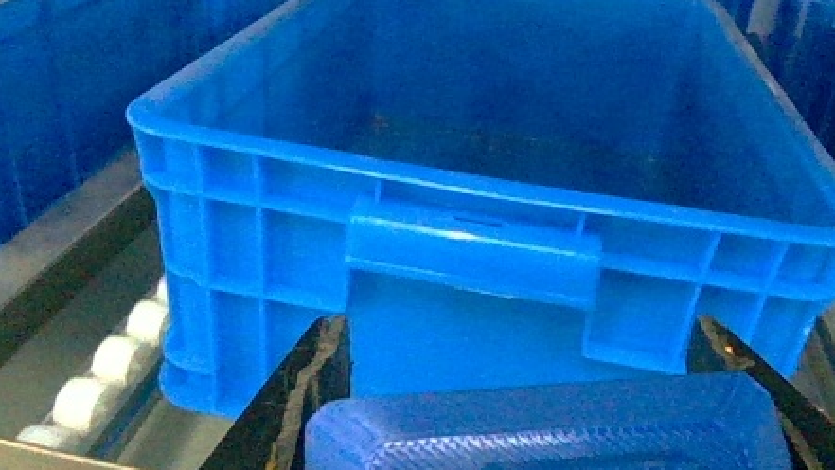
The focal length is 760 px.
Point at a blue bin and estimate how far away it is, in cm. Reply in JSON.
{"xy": [320, 163], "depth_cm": 30.5}
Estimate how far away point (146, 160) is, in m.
0.332
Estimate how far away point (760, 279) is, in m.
0.306
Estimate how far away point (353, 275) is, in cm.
34.1
